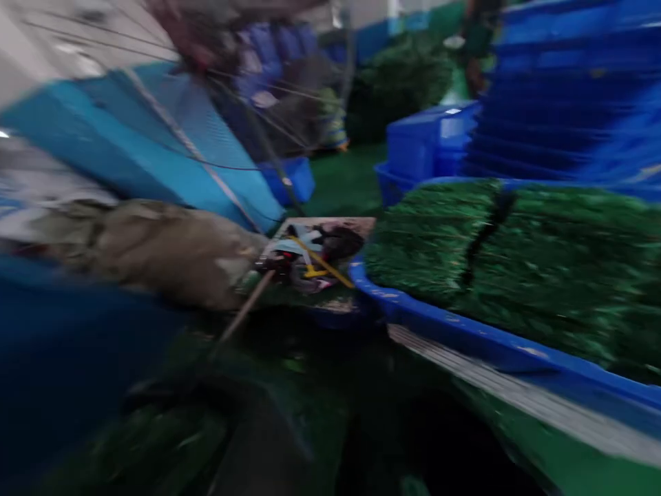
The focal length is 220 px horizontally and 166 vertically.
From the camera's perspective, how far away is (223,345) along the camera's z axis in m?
0.41

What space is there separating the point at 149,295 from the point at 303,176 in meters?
1.54

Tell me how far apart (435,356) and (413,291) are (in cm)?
66.6

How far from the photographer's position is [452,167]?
1.37 meters

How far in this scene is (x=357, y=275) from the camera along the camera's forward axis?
39.4cm

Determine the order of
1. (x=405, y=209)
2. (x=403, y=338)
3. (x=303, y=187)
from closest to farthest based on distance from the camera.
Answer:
(x=405, y=209), (x=403, y=338), (x=303, y=187)

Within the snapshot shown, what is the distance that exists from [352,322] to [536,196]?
30.14 inches

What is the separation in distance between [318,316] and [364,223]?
0.54 m

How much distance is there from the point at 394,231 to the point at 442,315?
0.19 meters

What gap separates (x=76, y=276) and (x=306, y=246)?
35.36 inches

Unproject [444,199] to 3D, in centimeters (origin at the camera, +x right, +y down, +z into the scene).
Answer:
(20.0, -11.2, 39.1)

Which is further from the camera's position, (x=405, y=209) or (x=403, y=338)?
(x=403, y=338)

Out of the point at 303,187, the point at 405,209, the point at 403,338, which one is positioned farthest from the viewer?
the point at 303,187

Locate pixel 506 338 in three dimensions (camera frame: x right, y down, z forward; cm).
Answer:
(22.1, 15.1, 28.3)

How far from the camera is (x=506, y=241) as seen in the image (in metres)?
0.33

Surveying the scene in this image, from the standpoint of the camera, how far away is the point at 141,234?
2.765ft

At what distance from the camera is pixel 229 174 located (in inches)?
46.71

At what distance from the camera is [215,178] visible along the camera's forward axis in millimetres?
1171

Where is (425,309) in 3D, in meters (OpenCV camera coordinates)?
(0.140, 0.120, 0.326)

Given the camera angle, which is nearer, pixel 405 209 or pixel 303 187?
pixel 405 209

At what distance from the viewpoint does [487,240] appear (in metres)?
0.34

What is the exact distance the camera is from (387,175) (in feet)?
4.03
